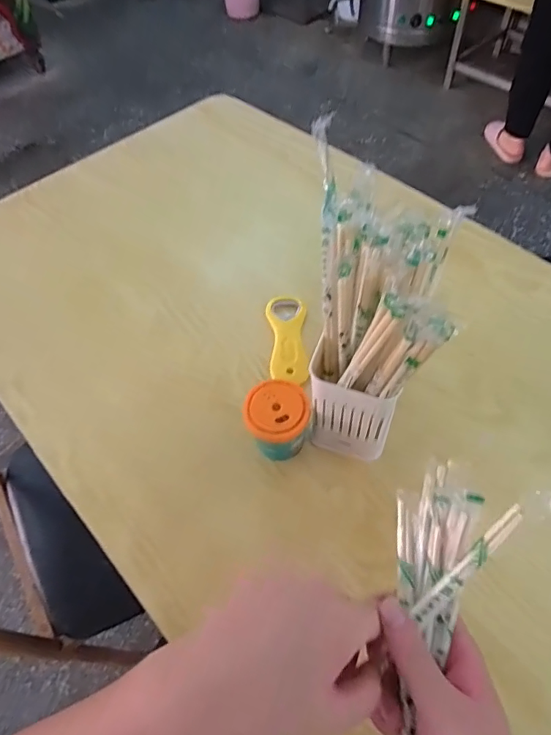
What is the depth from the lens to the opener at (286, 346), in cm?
55.1
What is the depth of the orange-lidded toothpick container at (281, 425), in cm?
45.0
